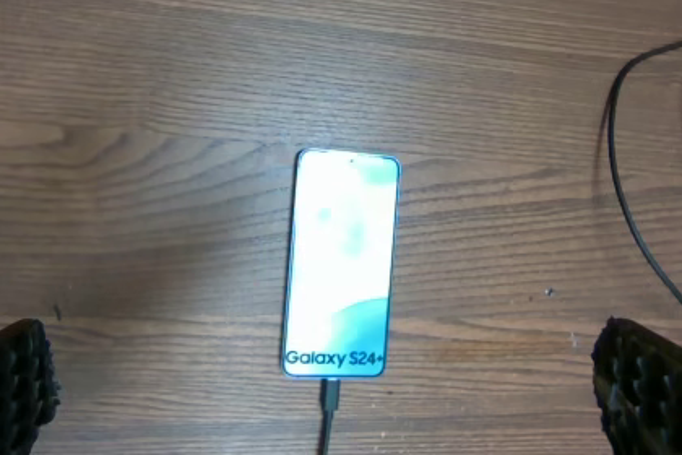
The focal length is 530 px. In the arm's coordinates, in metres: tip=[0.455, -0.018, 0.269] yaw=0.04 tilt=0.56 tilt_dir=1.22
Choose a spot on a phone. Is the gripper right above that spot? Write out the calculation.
Phone: at (346, 181)
Spot straight below the gripper: (211, 235)
Offset right in the picture: about 0.093 m
Offset up in the picture: about 0.038 m
Picture right, in the arm's axes = (cos(yaw), sin(yaw)) = (cos(0.04), sin(0.04)) = (0.999, 0.040)
Picture up, in the arm's axes = (-sin(yaw), cos(yaw)) = (-0.040, 0.999)
Move = offset right * picture right + offset up * picture up = 0.093 * (0.999, 0.040) + 0.038 * (-0.040, 0.999) = (0.091, 0.042) m
Goal = tip + move = (0.455, -0.018) + (0.091, 0.042) = (0.546, 0.024) m
Length of the move = sqrt(0.091^2 + 0.042^2) = 0.100 m
Lined up (within 0.02 m)? 0.100 >= 0.02, so no
